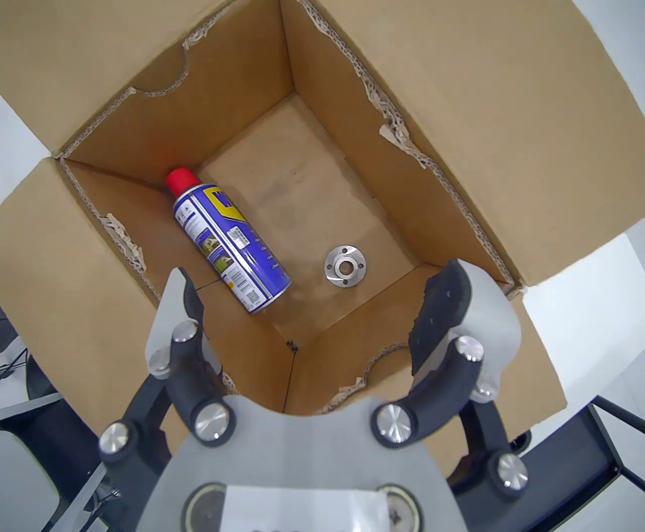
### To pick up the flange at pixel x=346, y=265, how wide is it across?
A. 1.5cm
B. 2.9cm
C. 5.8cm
C. 5.8cm

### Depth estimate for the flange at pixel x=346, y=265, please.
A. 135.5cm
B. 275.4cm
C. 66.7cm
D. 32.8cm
D. 32.8cm

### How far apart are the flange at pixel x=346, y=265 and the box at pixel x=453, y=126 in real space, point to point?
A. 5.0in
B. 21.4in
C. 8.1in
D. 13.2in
C. 8.1in

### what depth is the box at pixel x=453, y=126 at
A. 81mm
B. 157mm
B. 157mm

